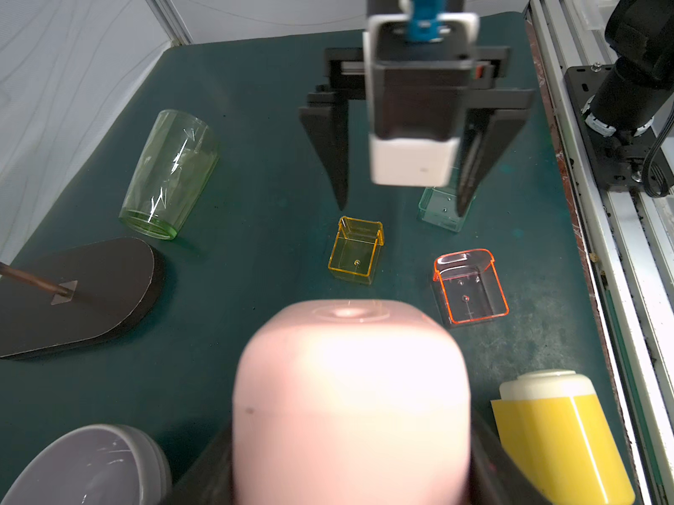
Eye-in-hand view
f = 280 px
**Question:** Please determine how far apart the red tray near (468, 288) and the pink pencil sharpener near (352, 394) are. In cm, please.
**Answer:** 25.1 cm

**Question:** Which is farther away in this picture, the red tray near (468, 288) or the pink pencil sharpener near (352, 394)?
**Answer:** The red tray

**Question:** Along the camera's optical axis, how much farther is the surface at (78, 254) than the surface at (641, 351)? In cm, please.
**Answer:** 15.8 cm

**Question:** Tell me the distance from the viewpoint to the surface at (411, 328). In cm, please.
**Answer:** 7.2 cm

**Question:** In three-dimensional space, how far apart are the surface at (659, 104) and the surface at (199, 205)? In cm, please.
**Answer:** 54.8 cm

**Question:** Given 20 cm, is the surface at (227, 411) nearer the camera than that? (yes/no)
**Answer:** No

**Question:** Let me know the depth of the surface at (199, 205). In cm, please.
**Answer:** 40.5 cm

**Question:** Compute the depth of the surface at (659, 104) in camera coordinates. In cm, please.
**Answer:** 26.6 cm

